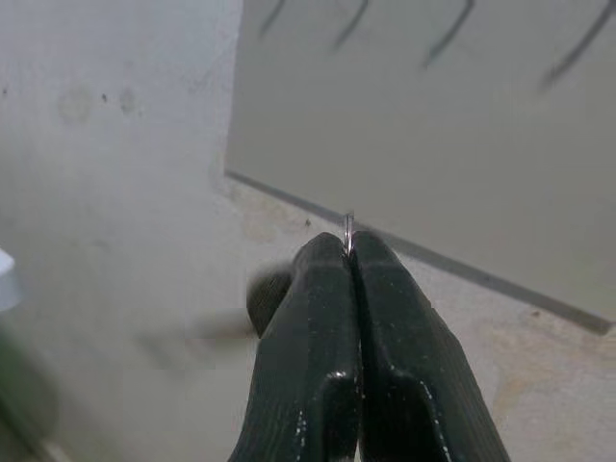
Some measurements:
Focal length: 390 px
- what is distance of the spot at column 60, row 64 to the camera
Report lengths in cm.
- approx. 45.1 centimetres
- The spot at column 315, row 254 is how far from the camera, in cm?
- approx. 8.2 centimetres
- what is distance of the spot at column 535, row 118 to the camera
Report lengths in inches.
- approx. 8.5 inches
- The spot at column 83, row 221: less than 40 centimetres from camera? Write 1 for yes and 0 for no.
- 0
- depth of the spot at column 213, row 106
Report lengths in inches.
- approx. 13.5 inches
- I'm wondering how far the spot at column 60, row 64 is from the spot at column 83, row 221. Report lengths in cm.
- approx. 19.5 centimetres
